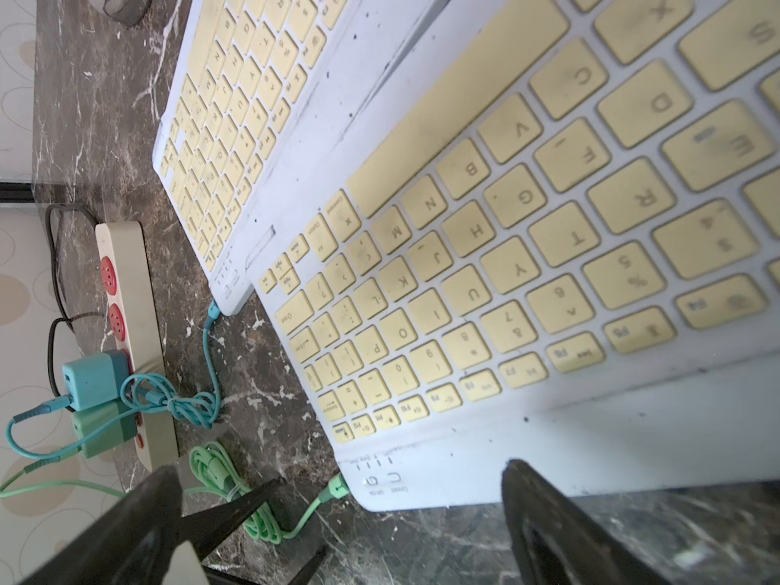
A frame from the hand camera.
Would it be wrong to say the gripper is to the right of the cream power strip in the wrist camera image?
No.

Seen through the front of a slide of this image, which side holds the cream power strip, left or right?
Left.

